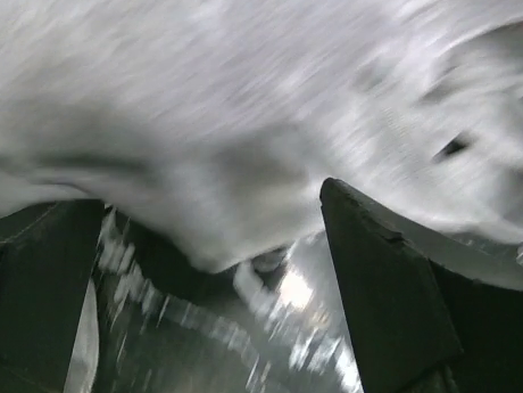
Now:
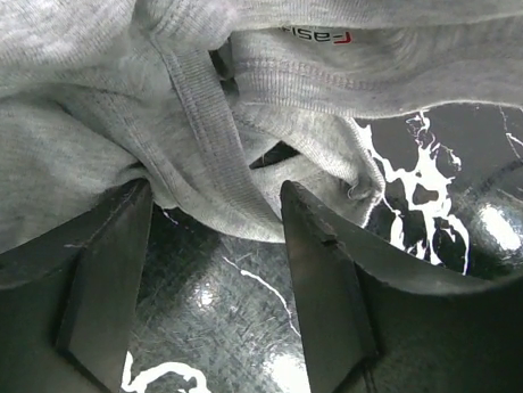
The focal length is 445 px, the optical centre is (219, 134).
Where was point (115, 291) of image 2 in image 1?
on the gripper
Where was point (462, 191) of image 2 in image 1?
out of view
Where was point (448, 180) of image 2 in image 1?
out of view
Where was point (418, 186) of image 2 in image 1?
out of view
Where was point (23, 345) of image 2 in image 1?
on the gripper
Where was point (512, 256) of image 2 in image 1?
out of view
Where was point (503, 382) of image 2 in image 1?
on the gripper
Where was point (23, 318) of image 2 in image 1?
on the gripper
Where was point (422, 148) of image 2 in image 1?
out of view
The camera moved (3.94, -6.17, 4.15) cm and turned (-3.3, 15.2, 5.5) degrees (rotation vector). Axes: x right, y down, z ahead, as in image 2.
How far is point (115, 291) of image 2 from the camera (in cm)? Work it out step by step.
In image 1: it moves with the camera, so can't triangulate
Depth ≈ 10.4 cm
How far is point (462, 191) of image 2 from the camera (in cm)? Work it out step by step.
In image 1: out of view, so can't triangulate
Depth ≈ 22.0 cm
